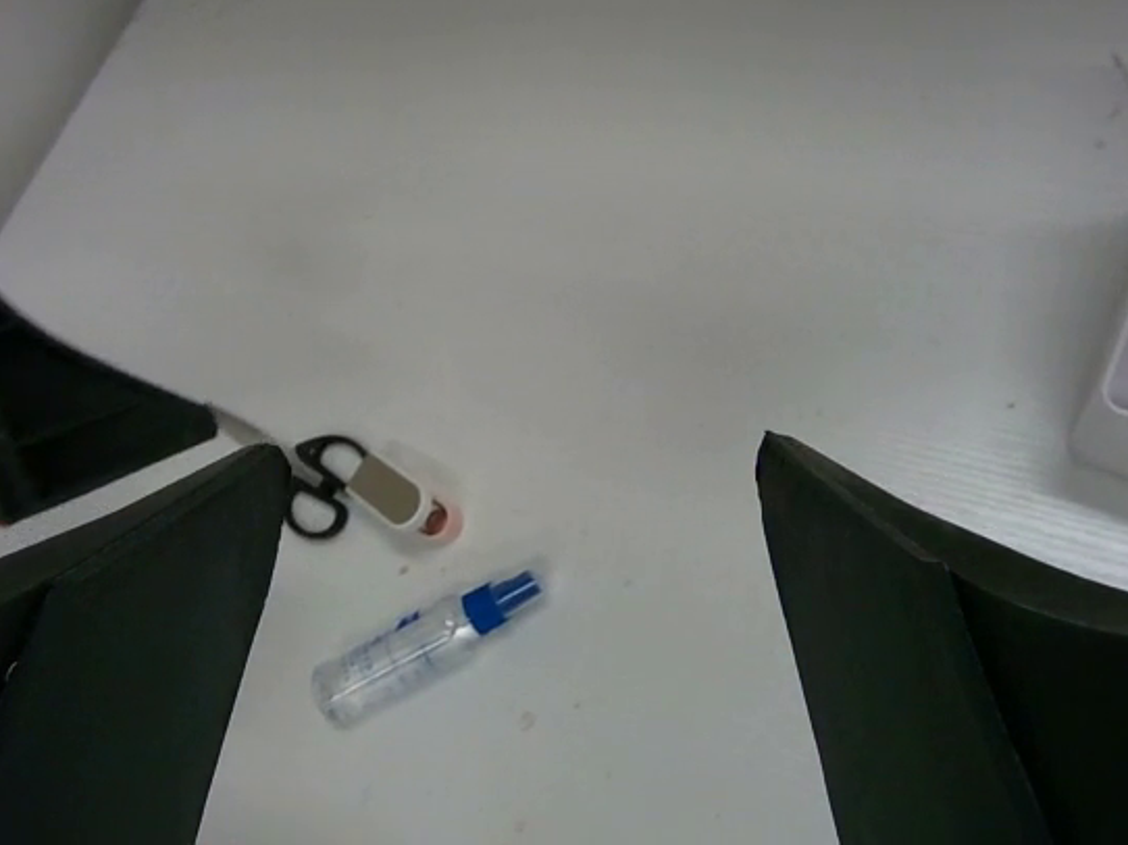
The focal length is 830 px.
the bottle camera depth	0.408 m
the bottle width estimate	0.035 m
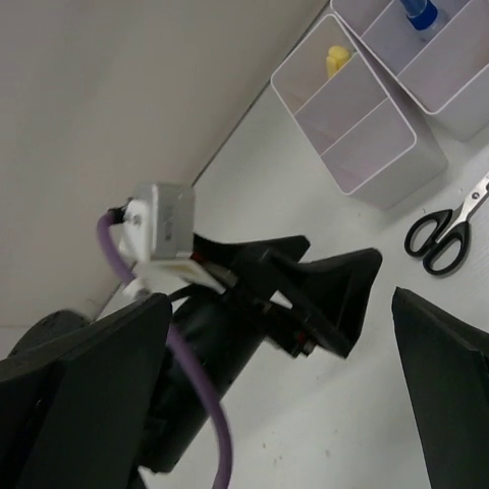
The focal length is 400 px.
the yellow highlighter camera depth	0.391 m
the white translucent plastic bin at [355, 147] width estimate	0.103 m
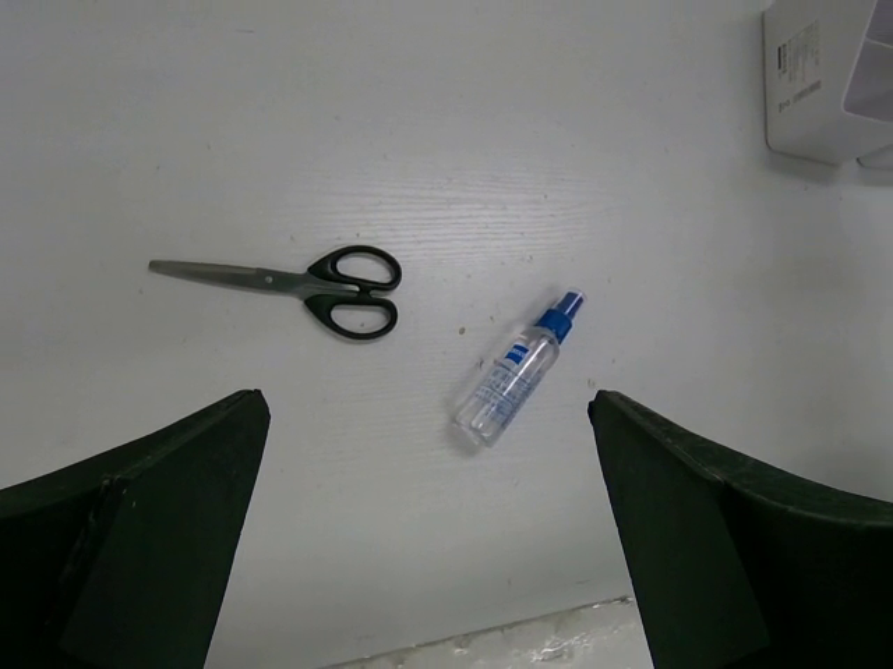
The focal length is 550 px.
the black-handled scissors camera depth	0.360 m
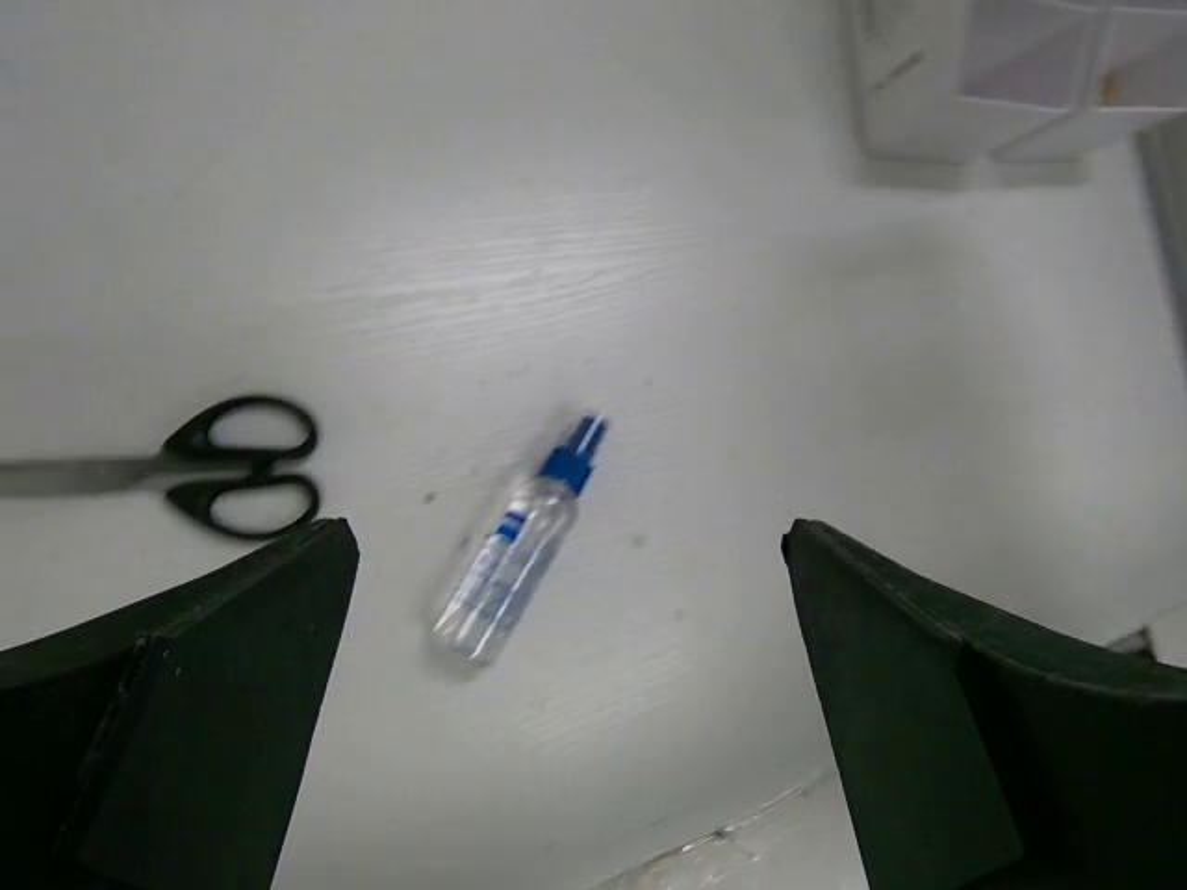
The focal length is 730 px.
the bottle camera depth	0.336 m
